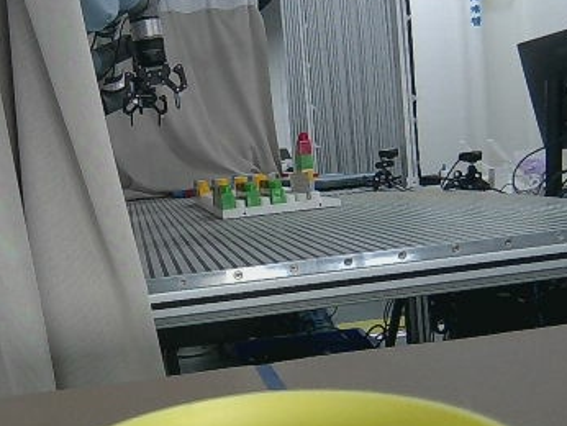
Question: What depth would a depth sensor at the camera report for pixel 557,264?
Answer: 1.16 meters.

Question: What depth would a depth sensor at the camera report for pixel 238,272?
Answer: 1.07 meters.

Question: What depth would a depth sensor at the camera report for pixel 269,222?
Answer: 1.65 meters.

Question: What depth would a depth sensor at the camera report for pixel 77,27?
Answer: 0.94 meters.

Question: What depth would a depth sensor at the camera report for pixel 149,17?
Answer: 1.78 meters.

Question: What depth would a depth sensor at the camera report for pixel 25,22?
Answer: 0.93 meters.

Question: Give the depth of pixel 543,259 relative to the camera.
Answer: About 1.16 meters from the camera.

